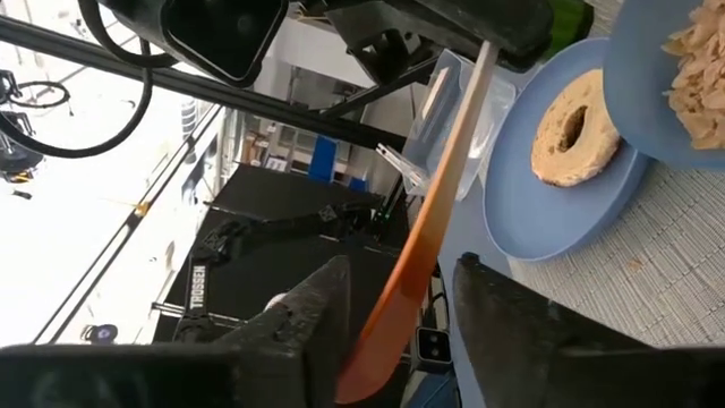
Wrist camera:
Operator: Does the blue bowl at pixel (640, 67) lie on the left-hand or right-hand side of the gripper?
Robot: right
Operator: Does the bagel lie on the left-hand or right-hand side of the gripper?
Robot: right
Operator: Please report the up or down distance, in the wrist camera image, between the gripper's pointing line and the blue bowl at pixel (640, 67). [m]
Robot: 0.057 metres up
